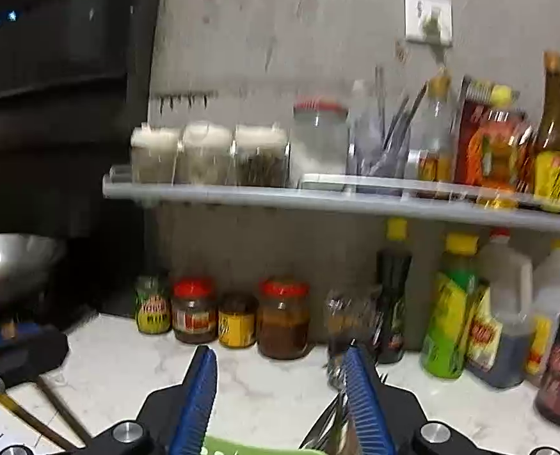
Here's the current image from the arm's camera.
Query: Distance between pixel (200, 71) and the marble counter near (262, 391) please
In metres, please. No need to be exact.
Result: ~0.56 m
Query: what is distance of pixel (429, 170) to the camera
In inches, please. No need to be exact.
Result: ~22 in
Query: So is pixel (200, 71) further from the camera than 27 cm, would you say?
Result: yes
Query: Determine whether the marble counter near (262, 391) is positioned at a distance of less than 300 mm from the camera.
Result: no
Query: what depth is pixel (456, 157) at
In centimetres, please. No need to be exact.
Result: ~57 cm
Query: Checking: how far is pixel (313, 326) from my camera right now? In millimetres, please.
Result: ~702 mm
